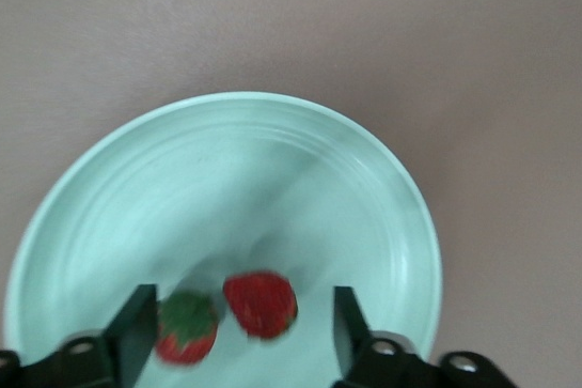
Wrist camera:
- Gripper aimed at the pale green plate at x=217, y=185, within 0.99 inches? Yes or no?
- no
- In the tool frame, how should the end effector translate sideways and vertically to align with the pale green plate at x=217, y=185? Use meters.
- 0.016 meters to the left, 0.039 meters up
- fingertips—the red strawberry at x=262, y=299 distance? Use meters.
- 0.021 meters
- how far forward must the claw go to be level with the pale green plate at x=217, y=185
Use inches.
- 1.7 inches
